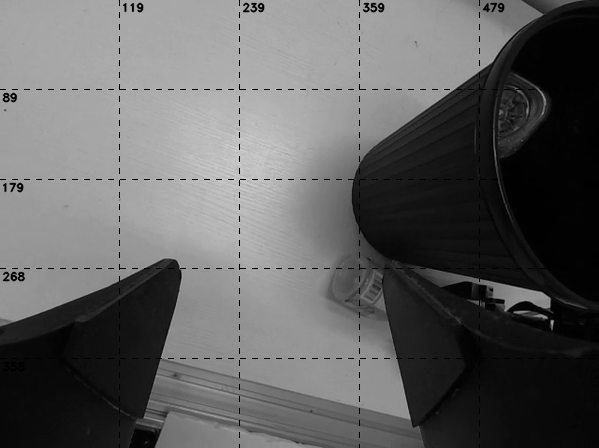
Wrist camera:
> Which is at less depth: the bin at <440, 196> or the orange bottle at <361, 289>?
bin
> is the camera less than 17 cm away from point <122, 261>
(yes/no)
No.
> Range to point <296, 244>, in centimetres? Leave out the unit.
47.9
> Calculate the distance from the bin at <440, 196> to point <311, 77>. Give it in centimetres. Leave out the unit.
27.7
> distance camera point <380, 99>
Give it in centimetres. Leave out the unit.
52.1
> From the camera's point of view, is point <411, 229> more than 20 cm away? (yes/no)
Yes.
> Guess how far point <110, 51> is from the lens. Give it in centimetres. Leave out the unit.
42.6
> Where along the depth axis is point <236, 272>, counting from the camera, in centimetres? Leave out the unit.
45.7
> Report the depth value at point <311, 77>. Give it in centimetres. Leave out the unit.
49.4
